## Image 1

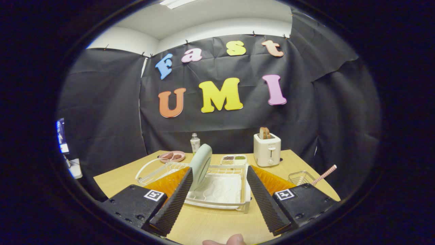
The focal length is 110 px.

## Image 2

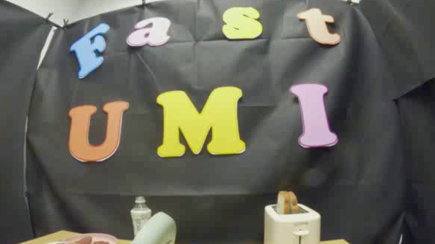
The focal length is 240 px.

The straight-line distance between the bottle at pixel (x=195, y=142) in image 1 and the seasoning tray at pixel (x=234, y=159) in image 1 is 278 mm.
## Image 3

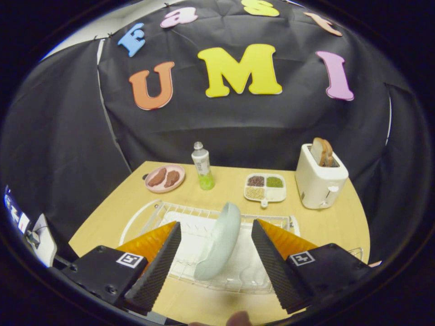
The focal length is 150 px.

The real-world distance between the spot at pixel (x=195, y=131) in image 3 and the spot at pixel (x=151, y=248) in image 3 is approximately 735 mm.
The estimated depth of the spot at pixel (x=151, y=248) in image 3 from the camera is 85 mm.
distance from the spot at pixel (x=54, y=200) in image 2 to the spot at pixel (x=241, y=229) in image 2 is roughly 884 mm
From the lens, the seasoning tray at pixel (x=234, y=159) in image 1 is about 675 mm away.
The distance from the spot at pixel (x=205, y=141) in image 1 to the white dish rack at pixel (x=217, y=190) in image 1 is 630 mm.
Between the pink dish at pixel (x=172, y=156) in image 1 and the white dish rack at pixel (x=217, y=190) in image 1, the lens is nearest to the white dish rack.
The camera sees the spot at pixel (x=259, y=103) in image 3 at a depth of 609 mm.
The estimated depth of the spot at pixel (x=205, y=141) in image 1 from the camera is 941 mm.
